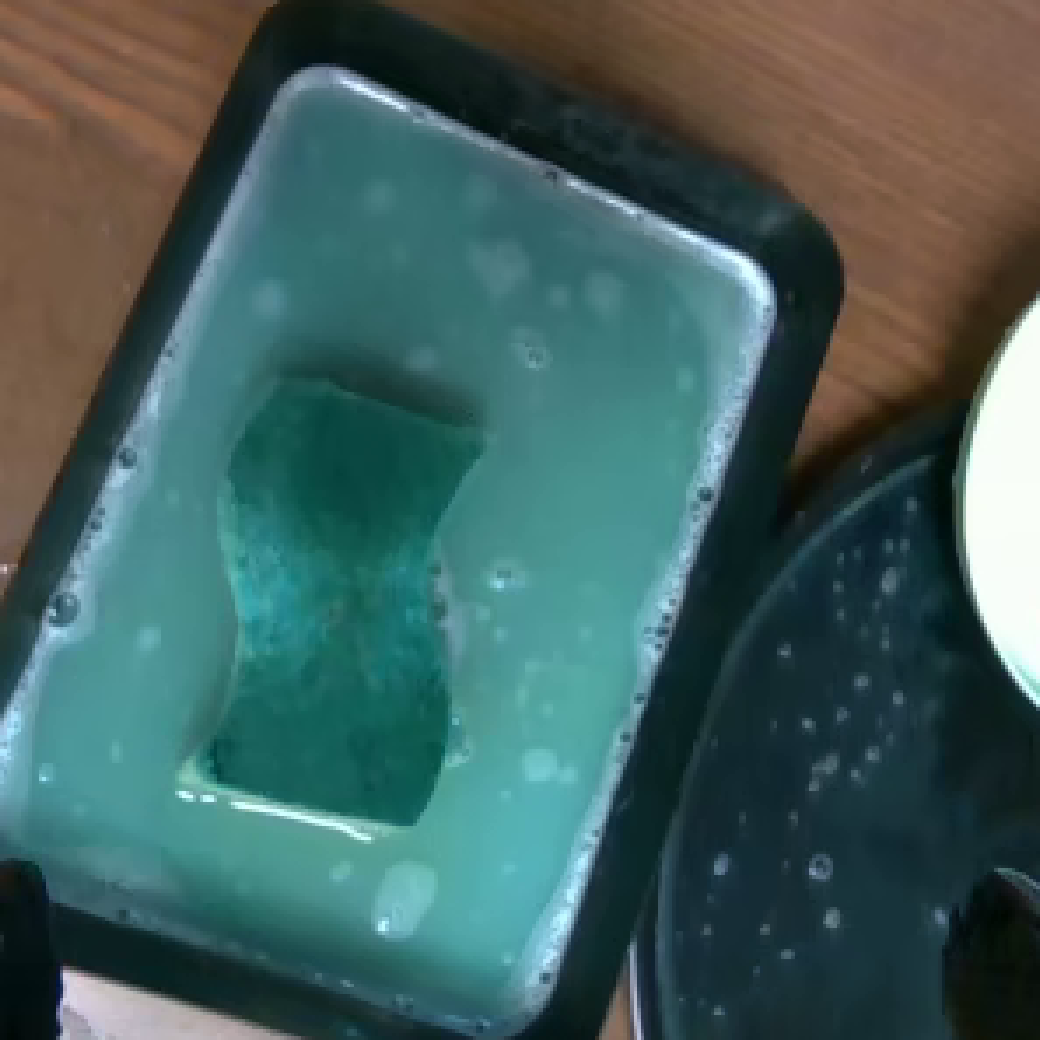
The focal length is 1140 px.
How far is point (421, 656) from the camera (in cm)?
32.4
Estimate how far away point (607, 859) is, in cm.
34.6
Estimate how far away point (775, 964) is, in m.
0.357
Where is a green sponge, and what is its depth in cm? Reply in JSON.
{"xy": [344, 470], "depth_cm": 32.0}
